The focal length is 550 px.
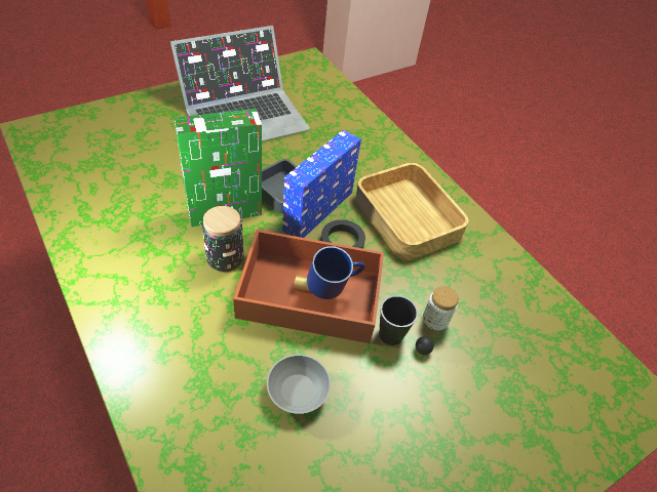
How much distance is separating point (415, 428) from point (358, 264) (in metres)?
0.350

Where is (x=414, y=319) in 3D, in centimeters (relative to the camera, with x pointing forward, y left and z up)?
(113.6, -17.8, -15.3)

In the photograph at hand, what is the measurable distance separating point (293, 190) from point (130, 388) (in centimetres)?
53.8

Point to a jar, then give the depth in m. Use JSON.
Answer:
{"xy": [440, 308], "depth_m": 1.157}

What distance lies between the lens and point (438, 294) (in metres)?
1.168

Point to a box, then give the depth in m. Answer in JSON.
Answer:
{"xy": [319, 185], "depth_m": 1.275}

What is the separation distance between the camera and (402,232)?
4.600 ft

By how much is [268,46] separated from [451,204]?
757 millimetres

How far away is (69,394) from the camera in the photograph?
1.976 m

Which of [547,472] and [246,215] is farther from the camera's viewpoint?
[246,215]

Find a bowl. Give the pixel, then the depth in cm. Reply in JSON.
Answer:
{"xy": [298, 383], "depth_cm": 110.5}

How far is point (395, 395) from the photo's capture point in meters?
1.113

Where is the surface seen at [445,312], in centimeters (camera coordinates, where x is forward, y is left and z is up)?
(116.2, -24.8, -14.1)

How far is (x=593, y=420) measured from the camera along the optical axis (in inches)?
43.96

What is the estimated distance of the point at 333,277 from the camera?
4.006 feet

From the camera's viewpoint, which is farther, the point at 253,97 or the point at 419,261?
the point at 253,97

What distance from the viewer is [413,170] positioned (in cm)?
150.7

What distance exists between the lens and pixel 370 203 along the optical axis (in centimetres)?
138.9

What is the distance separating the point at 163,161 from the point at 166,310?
1.604ft

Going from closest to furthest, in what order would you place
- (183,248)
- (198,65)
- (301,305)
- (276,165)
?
(301,305) < (183,248) < (276,165) < (198,65)
